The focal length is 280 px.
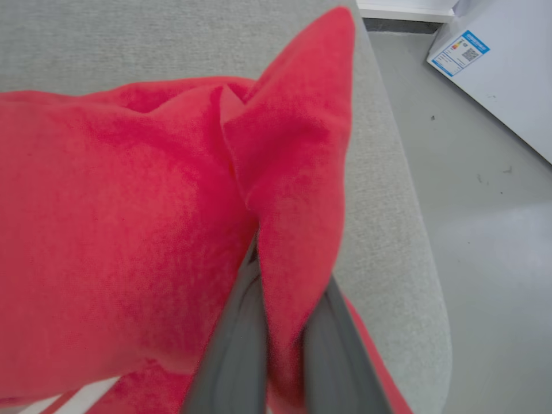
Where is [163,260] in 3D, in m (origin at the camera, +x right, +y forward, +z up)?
(-0.051, 0.127, -0.024)

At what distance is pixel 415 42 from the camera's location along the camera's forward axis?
697 millimetres

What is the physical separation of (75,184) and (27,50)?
8.1 cm

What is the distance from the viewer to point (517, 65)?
0.579 meters

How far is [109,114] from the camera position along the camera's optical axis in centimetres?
12.5

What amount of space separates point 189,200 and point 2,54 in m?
0.122

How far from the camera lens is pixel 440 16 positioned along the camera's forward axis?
2.089 feet

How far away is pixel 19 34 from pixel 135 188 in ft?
0.349

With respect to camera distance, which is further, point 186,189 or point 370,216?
point 370,216

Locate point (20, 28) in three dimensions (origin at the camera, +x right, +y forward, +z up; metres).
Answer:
(-0.133, 0.139, 0.093)

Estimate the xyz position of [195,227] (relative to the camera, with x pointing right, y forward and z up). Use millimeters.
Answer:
(-37, 129, -9)

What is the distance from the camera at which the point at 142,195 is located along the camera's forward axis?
0.129 metres

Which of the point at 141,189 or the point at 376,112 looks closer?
the point at 141,189

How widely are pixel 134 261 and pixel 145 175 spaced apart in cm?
3.9

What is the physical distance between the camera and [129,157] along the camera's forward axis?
128 millimetres

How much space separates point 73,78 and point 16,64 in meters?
0.027

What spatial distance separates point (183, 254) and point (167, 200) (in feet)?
0.085

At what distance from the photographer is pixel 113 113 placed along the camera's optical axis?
0.412ft

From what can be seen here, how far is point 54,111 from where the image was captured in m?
0.123

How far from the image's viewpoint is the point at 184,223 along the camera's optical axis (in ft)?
0.425

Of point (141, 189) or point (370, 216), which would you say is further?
point (370, 216)
